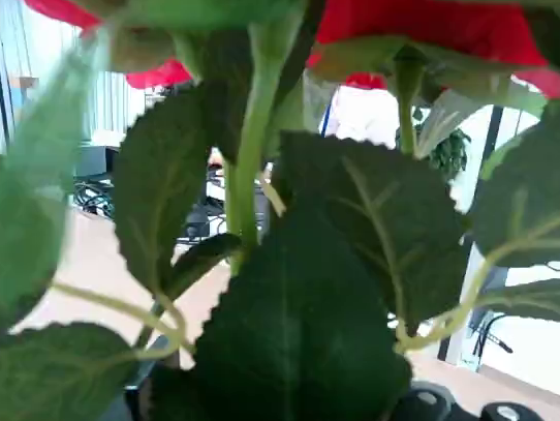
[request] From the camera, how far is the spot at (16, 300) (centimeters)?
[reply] Looks like 8.8cm.
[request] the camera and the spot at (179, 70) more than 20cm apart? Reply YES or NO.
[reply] NO
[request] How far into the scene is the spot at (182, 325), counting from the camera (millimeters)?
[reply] 111mm, roughly.
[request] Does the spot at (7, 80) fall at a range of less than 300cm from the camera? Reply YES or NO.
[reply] YES
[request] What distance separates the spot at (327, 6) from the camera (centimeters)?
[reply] That's 10.1cm.
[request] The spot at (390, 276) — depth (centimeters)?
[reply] Maybe 8.8cm.
